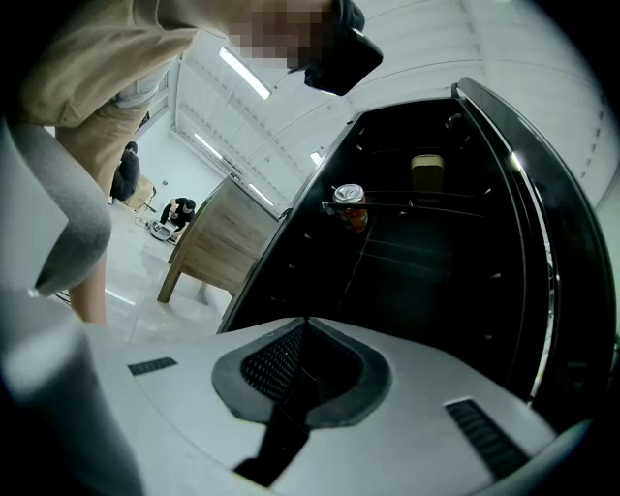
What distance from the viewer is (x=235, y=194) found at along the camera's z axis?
0.796 m

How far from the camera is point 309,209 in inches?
12.17

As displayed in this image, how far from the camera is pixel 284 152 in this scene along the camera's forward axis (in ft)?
10.812

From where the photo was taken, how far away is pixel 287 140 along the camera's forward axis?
2.917 metres

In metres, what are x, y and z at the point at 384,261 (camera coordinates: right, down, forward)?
(0.240, 0.049, 0.447)

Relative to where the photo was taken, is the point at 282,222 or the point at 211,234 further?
the point at 211,234

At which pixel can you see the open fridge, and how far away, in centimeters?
[416,271], 37.9 centimeters

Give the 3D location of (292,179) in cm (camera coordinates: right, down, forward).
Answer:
(-56.7, -203.2, 421.2)

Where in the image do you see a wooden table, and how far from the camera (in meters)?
(218, 242), 0.790 meters

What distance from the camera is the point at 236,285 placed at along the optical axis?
0.918 meters

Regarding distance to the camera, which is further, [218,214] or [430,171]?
[218,214]

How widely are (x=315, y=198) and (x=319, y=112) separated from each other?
2790mm

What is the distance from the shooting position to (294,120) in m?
2.338

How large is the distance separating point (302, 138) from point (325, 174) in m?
3.176

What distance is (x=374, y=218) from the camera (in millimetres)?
538

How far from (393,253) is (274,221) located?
811mm

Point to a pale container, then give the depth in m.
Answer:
[426,166], 0.355 m

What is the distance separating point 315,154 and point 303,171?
34.47 inches

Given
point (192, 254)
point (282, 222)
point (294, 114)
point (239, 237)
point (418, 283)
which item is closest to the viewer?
point (282, 222)

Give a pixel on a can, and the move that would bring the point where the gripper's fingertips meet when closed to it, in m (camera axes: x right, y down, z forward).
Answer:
(348, 207), offset (0.083, -0.131, 0.180)

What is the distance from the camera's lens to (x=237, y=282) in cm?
92.2
